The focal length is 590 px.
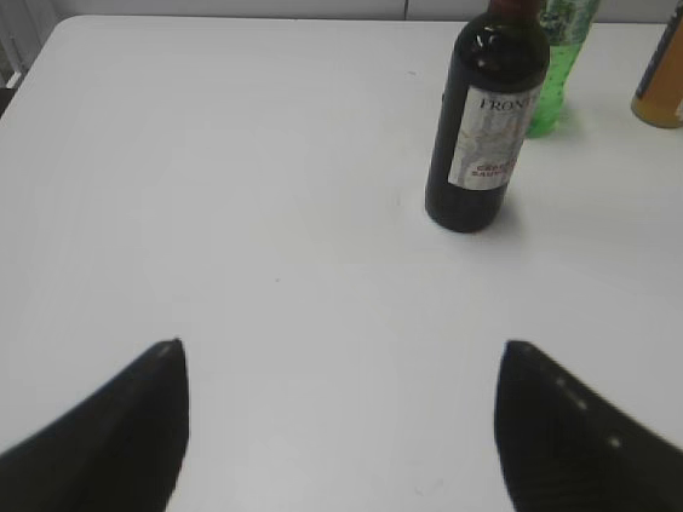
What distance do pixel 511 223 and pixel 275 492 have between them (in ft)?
0.86

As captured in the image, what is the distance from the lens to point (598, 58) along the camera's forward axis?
0.62 meters

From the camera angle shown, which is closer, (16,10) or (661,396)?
(661,396)

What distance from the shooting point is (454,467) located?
34.0cm

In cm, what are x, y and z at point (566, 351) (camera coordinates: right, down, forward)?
(14.5, 6.1, 39.1)

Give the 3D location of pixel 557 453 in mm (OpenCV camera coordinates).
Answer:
(33, 30, 94)

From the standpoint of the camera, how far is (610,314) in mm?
412

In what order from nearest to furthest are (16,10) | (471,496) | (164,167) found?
(471,496) < (164,167) < (16,10)

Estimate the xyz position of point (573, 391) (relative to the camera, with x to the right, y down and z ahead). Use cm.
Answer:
(3.7, 2.1, 9.7)

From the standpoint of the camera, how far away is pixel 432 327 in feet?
1.31

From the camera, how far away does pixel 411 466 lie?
340 millimetres

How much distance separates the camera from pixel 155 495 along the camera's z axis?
4.08 inches

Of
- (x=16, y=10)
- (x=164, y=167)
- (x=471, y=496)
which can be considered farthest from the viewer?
(x=16, y=10)

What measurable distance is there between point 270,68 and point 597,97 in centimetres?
32.1

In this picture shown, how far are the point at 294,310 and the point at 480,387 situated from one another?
0.421 ft

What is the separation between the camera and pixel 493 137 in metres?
0.38

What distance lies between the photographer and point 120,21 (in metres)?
0.63

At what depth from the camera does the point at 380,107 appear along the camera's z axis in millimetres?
553

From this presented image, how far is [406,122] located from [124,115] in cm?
25.6

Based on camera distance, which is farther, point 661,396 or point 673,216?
point 673,216

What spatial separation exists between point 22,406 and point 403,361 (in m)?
0.23

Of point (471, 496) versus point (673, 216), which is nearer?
point (471, 496)

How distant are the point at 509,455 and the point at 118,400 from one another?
0.231 feet
